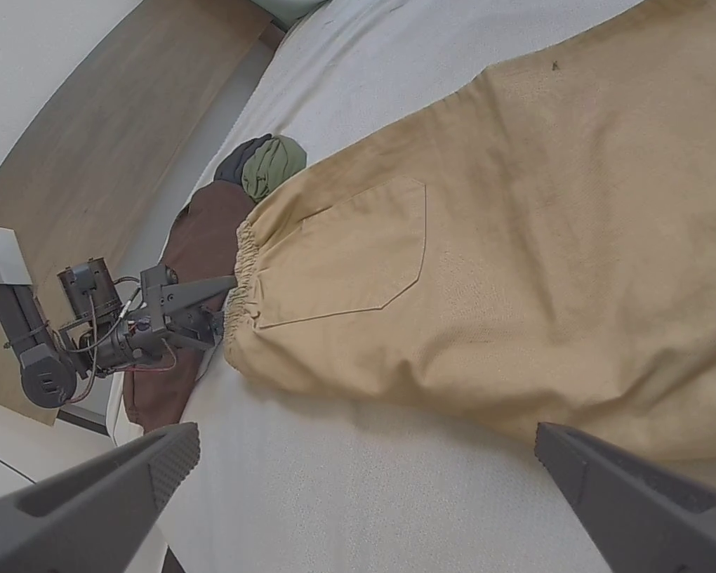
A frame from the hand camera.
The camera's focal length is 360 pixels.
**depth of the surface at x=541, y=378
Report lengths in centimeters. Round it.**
The depth is 14 centimetres.

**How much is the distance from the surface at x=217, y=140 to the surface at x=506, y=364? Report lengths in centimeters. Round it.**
112 centimetres or so.

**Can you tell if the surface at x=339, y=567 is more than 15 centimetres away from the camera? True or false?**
True

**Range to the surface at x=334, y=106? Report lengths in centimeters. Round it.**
Around 49 centimetres.

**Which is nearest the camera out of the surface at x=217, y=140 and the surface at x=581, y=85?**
The surface at x=581, y=85 is nearer.

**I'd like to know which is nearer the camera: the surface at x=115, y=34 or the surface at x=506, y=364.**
That's the surface at x=506, y=364.

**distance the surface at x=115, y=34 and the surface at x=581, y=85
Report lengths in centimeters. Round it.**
I'd say 124 centimetres.

